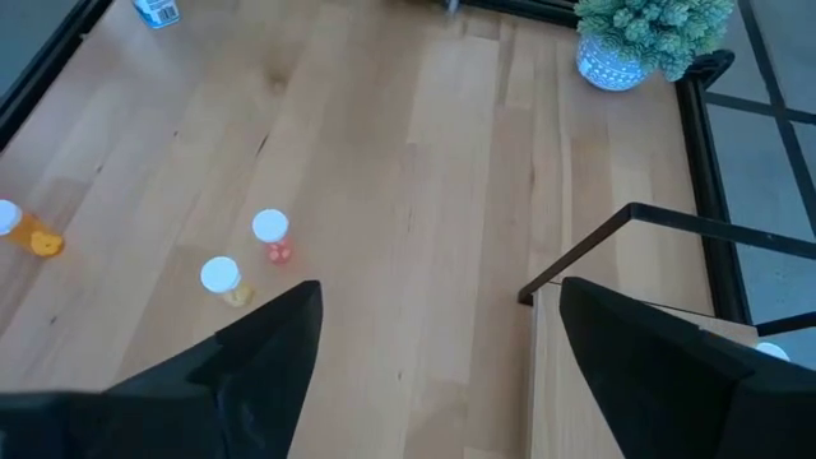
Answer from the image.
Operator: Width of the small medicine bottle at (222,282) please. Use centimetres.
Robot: 2.3 cm
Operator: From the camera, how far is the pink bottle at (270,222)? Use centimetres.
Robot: 32.8 cm
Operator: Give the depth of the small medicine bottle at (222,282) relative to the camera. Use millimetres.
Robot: 303 mm
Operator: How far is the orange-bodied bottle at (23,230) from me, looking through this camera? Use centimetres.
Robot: 32.1 cm
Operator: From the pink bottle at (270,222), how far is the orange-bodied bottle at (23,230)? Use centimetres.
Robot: 19.3 cm
